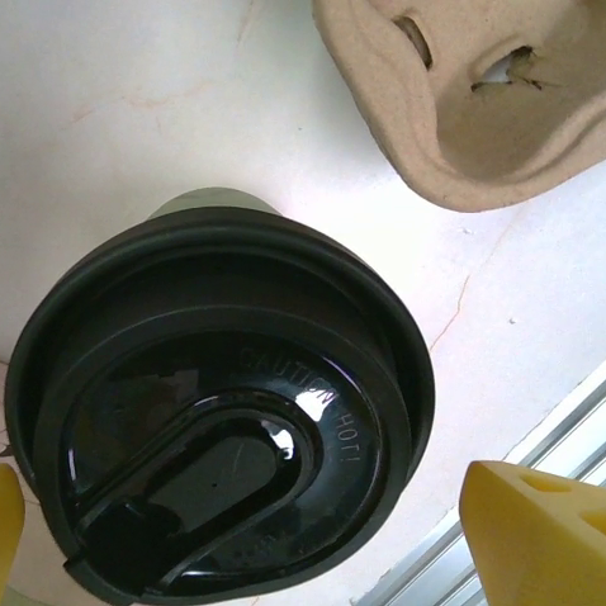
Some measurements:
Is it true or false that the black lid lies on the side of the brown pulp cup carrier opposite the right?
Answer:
True.
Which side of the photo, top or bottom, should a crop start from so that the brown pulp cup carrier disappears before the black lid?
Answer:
Top.
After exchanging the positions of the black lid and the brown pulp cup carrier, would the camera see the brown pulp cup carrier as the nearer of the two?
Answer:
Yes.
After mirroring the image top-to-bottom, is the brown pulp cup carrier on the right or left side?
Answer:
Right.
